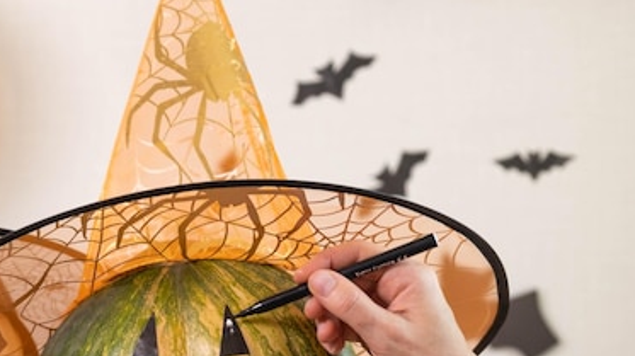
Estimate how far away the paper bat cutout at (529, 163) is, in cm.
303.5
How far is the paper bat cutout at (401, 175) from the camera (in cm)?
306.2
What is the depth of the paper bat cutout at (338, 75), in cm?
306.2
